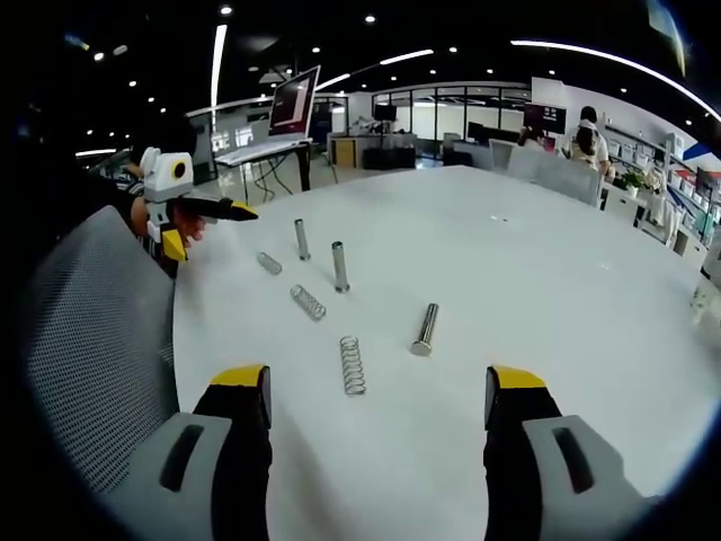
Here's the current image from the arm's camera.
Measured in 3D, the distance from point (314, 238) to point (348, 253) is 0.084 m.
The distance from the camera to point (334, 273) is 0.302 m.
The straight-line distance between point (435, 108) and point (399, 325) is 5.737 m.
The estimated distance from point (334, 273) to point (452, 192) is 0.488 m.
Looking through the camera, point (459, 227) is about 0.419 m away.
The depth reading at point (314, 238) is 0.396 m.
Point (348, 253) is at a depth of 0.348 m.
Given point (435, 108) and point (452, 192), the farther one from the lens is point (435, 108).
